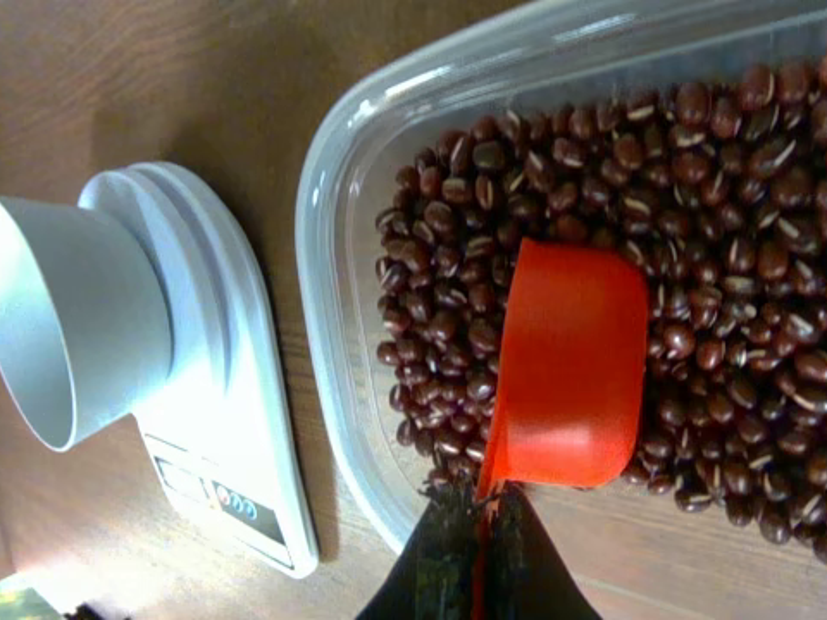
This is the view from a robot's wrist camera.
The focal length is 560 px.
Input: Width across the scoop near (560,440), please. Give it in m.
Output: 0.028
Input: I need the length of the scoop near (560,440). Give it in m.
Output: 0.047
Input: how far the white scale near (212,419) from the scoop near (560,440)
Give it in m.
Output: 0.240
